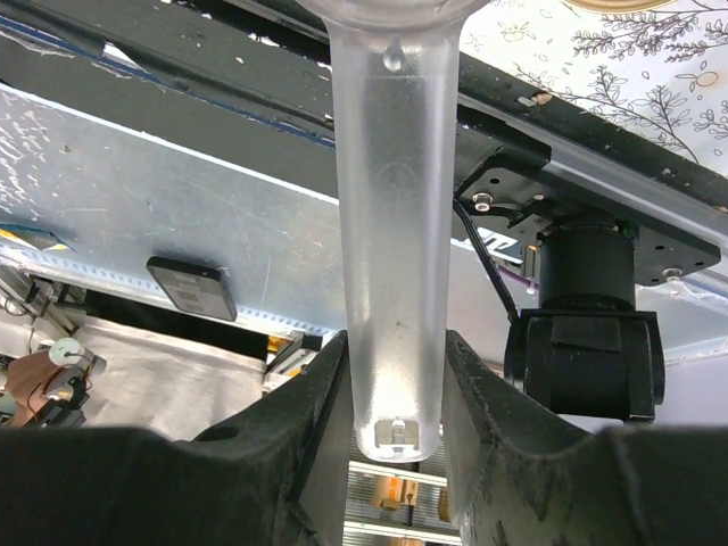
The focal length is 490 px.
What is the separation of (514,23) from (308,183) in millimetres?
186

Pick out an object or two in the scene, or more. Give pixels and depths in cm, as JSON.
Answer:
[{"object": "translucent scoop", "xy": [389, 228], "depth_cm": 10.4}]

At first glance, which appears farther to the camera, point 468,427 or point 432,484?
point 432,484

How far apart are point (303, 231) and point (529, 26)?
265mm

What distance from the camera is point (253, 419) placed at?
0.264 ft

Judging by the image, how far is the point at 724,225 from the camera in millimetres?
330

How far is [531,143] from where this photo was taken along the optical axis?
0.960ft

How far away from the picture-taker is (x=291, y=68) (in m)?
0.27

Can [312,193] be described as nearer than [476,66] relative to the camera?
No

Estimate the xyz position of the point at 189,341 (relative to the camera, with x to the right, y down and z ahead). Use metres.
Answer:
(-0.319, 0.127, 0.927)

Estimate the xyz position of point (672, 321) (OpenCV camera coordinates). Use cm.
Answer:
(30.8, 4.8, 46.6)

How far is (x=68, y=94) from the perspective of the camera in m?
0.32

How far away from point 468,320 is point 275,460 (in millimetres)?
536

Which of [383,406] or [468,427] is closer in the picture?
[468,427]

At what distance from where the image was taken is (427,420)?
0.13 meters

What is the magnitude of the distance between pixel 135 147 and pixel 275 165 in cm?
10.2

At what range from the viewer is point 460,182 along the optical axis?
328mm

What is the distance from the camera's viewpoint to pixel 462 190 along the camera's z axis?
333mm
